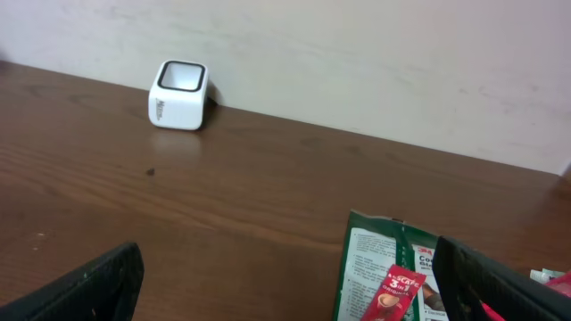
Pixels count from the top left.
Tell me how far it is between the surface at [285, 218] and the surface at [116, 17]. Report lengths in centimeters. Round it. 52cm
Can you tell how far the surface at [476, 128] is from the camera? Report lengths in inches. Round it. 23in
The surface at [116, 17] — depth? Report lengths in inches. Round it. 22in
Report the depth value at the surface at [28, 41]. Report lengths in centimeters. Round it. 60cm
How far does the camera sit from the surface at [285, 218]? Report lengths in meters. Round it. 0.36m
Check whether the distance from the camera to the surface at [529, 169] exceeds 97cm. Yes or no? No
